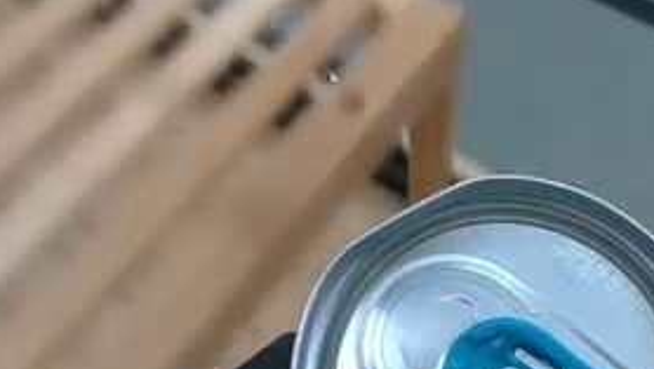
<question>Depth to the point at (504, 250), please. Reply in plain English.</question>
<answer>Around 9.0 cm.</answer>
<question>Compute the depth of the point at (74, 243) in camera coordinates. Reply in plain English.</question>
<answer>That's 23.1 cm.</answer>
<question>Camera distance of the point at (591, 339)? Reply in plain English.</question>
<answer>Estimated at 8.3 cm.</answer>
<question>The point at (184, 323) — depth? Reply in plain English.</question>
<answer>I'd say 21.6 cm.</answer>
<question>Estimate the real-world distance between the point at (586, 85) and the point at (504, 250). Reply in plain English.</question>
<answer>My estimate is 145.9 cm.</answer>
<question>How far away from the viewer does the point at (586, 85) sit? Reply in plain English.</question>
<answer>Estimated at 144.9 cm.</answer>
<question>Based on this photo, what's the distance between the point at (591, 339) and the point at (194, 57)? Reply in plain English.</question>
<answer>I get 20.4 cm.</answer>
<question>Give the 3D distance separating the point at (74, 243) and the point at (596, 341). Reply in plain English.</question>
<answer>18.0 cm</answer>
